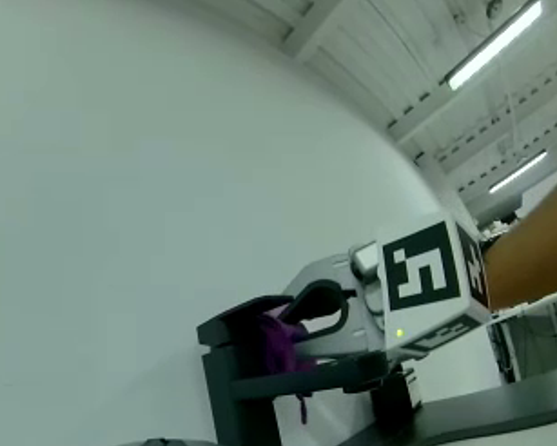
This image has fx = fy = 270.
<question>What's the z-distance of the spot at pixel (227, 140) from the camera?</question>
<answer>The depth is 59.1 cm.</answer>
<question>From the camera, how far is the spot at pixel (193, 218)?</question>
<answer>Maybe 37.6 cm.</answer>
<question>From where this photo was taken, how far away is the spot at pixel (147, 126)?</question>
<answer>Around 44.3 cm.</answer>
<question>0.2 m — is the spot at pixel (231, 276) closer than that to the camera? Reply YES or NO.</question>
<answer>NO</answer>
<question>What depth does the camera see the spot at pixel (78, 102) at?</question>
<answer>The spot at pixel (78, 102) sits about 37.1 cm away.</answer>
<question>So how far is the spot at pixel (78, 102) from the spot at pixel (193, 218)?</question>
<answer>27.6 cm</answer>
